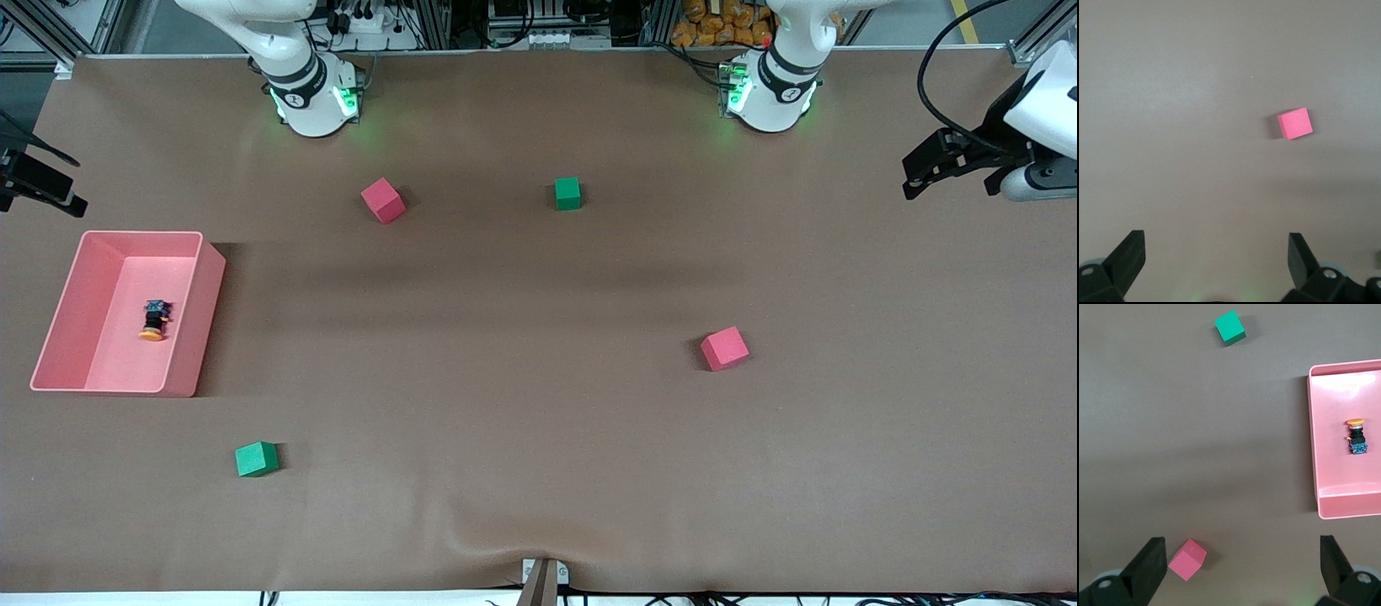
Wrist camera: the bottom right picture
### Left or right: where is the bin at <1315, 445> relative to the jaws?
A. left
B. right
B

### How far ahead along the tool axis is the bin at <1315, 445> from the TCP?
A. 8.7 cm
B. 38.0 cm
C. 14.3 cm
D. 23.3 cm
B

